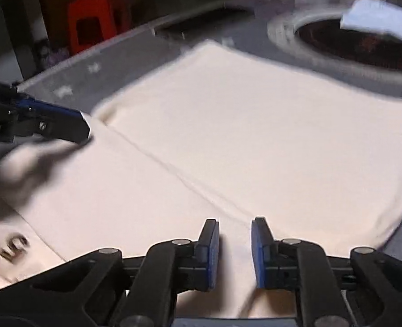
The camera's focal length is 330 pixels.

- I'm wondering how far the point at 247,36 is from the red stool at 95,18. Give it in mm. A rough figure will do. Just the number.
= 1649
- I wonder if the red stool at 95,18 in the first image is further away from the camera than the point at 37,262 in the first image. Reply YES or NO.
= YES.
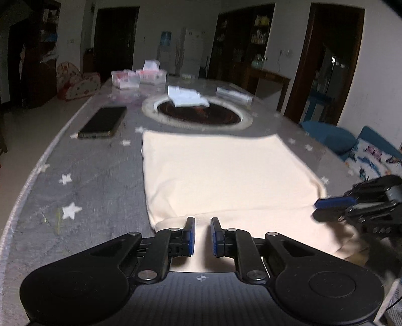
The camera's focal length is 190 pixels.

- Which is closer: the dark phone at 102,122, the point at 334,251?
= point at 334,251
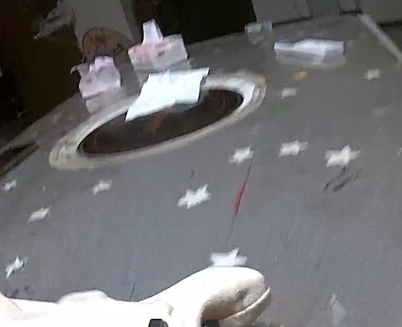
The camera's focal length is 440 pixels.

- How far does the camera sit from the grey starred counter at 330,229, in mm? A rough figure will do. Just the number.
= 261
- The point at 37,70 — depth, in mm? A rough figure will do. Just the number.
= 3763
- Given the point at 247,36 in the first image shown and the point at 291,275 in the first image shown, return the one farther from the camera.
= point at 247,36 in the first image shown
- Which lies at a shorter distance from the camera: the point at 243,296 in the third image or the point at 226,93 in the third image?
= point at 243,296 in the third image
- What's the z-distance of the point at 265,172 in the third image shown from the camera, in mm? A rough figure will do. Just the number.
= 357
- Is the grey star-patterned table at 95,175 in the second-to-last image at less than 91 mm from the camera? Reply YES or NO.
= NO.
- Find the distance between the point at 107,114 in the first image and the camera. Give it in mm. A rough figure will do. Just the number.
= 293
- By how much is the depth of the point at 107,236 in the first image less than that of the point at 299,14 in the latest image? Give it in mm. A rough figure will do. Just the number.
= 4454
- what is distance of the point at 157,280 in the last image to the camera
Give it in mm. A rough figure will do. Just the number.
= 262
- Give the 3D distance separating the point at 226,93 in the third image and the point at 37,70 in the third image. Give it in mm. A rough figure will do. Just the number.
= 3572
